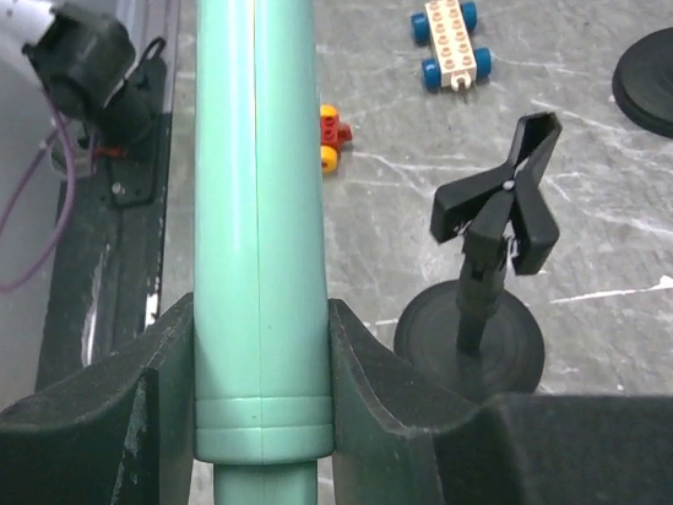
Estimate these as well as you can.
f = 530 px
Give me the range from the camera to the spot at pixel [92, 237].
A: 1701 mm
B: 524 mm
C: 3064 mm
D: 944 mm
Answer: B
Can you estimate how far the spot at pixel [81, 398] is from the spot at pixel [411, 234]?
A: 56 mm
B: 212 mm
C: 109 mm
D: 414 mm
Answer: D
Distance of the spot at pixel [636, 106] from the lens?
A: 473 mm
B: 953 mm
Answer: A
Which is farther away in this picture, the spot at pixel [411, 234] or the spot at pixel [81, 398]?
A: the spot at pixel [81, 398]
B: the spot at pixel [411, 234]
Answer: B
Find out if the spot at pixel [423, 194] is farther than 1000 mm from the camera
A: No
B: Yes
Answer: A
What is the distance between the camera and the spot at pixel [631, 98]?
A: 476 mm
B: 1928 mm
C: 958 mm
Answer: A
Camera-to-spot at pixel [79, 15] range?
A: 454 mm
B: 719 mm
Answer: A
